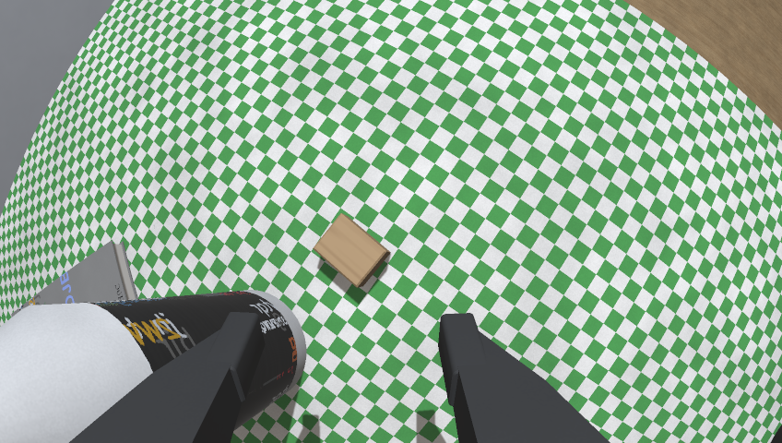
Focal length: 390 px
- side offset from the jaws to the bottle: 6.4 centimeters left.
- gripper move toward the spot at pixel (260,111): 6.8 centimeters left, 4.7 centimeters up, 15.6 centimeters forward.
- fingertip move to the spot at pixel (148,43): 18.4 centimeters left, 10.8 centimeters up, 21.1 centimeters forward.
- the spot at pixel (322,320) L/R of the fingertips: Left.
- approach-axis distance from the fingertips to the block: 8.9 centimeters.
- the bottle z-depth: 8.8 centimeters.
